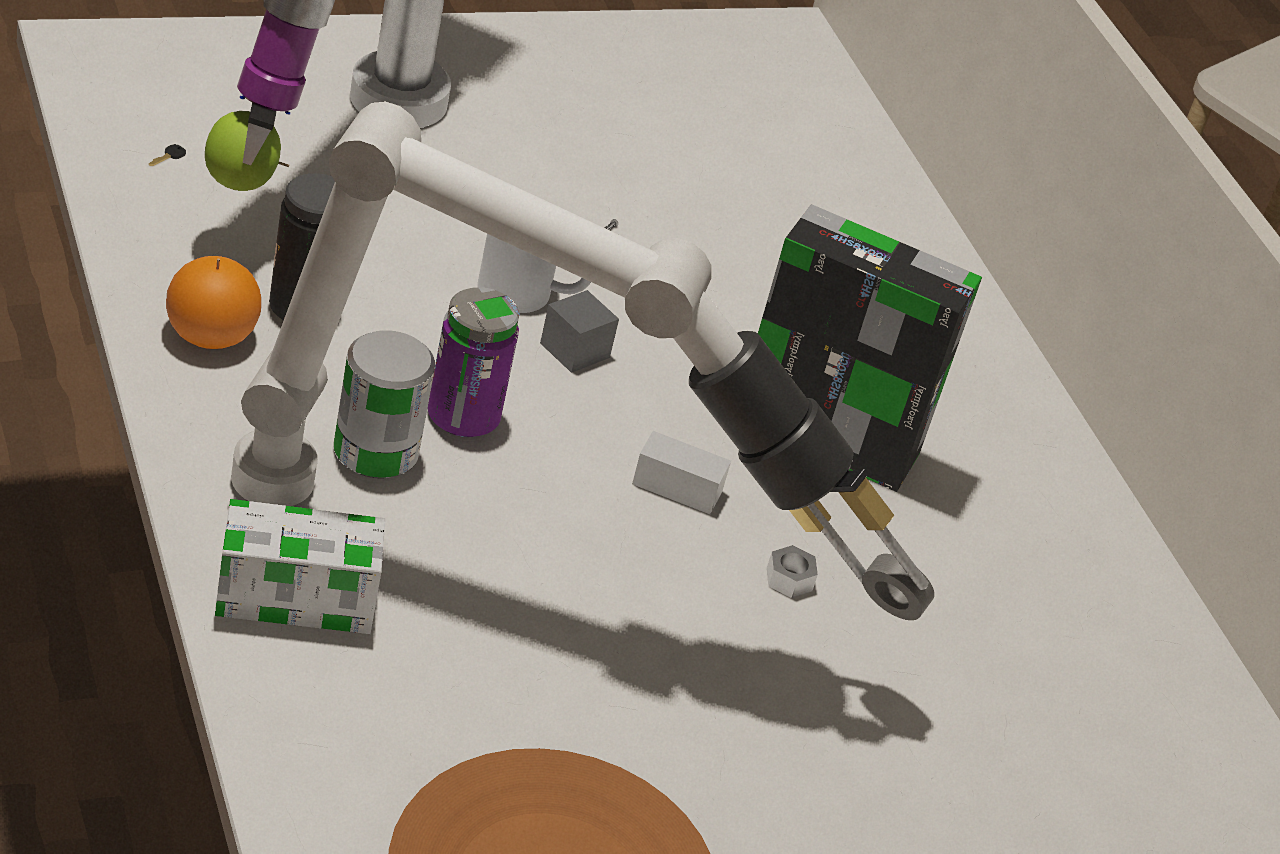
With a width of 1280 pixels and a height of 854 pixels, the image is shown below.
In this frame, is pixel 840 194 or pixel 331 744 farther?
pixel 840 194

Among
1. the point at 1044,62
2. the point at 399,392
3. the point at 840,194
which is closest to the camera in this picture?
the point at 399,392

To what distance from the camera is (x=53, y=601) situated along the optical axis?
3.01m

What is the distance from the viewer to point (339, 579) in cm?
200.6

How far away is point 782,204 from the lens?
260.7 centimetres

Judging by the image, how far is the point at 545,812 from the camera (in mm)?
1939

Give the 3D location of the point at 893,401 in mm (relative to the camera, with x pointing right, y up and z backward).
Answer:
(223, 22, -2248)

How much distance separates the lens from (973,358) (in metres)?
2.48

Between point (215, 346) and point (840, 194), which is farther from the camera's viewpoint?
point (840, 194)

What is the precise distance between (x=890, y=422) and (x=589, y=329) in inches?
11.26

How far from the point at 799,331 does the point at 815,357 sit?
28 mm

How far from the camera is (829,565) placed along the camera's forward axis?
2214 millimetres

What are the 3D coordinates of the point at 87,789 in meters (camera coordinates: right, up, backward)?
(-0.608, -0.399, -2.812)

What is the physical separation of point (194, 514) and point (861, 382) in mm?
591

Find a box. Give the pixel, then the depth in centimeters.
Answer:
[867, 334], 222.0 centimeters

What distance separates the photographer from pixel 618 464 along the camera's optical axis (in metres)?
2.26

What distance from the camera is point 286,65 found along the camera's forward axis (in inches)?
88.49

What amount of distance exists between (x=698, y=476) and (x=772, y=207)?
47.7 cm

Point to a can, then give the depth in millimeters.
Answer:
[383, 404], 2126 millimeters
